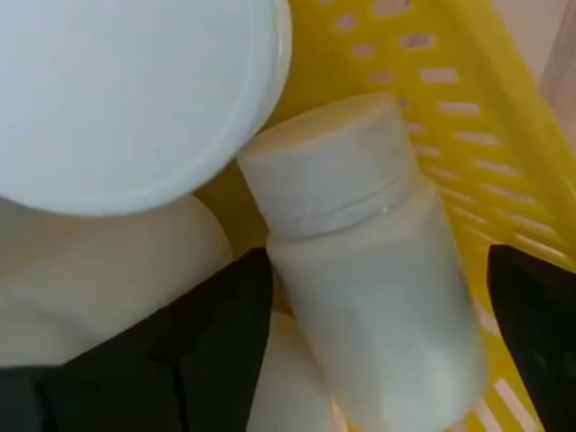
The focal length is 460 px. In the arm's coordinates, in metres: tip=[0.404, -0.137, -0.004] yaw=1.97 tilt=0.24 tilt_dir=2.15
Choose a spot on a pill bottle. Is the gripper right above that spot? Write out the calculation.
Pill bottle: at (365, 291)
Where the gripper would land: (376, 259)
Error right in the picture ≈ -0.010 m
Error up in the picture ≈ 0.005 m, after correcting for the viewing angle (in raw pixels, the point is below the landing spot)
Picture right, in the arm's axes = (cos(yaw), sin(yaw)) = (cos(1.97), sin(1.97)) = (-0.389, 0.921)
Picture up, in the arm's axes = (-sin(yaw), cos(yaw)) = (-0.921, -0.389)
Move = error right × picture right + error up × picture up = -0.010 × (-0.389, 0.921) + 0.005 × (-0.921, -0.389) = (-0.001, -0.011) m
Target = tip + move = (0.404, -0.137) + (-0.001, -0.011) = (0.403, -0.148) m
Distance to move = √((-0.001)² + (-0.011)²) = 0.011 m
Lined up (within 0.02 m)? 0.011 < 0.02, so yes
